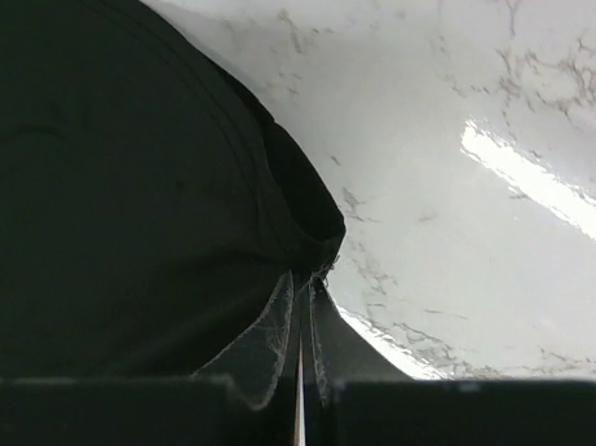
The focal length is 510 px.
Q: I'd like the distance from the camera to the point at column 424, row 42. In cm, please. Just the number.
A: 23.8
Q: I'd like the distance from the camera to the cloth seen at column 65, row 176. In cm, please. Just the number.
A: 28.7
Q: I'd like the distance from the camera to the point at column 195, row 264. In cm, please. Just the number.
A: 27.8
Q: I'd like the distance from the camera to the point at column 140, row 432. In cm, please. Just the number.
A: 3.2
Q: I'd like the distance from the camera to the point at column 5, row 118. In cm, please. Just the number.
A: 28.9
Q: I'd like the distance from the camera to the point at column 111, row 22. In cm, please. Just the number.
A: 27.0
Q: Camera distance of the point at column 17, row 216 in cm? Just the number.
A: 29.7
